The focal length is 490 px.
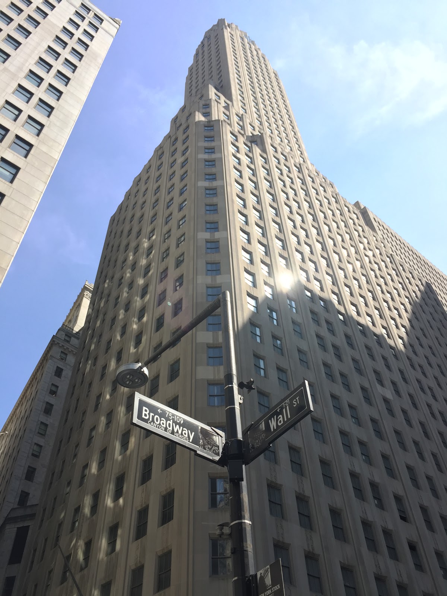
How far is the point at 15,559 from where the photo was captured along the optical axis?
5700 centimetres

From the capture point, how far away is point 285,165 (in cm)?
7144

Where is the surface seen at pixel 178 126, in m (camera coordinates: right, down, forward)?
(-6.58, -25.08, 71.12)

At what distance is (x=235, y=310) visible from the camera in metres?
39.6

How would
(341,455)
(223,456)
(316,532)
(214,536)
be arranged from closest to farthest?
(223,456), (214,536), (316,532), (341,455)

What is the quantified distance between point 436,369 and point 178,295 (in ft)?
139

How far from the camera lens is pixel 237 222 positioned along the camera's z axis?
49.5m

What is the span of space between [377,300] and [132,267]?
33.3m

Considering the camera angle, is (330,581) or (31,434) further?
(31,434)

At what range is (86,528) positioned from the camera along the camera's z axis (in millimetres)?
35156

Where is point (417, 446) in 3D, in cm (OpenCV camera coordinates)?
(1964, 1500, 4916)

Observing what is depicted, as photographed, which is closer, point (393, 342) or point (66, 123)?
point (66, 123)

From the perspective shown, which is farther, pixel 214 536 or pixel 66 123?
pixel 66 123

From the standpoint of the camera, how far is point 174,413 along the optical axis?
1020 cm

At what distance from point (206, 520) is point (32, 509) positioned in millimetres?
43054

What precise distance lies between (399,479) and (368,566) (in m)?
11.3

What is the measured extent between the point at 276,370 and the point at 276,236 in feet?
66.0

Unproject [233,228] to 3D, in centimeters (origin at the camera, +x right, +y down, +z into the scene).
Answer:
(102, -687, 4825)

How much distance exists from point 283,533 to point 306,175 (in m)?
56.7

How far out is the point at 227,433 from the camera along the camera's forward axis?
1014cm

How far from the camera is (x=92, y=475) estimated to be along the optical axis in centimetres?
3859

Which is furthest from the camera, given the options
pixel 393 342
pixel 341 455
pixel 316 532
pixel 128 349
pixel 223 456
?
pixel 393 342

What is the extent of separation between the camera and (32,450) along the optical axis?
229ft
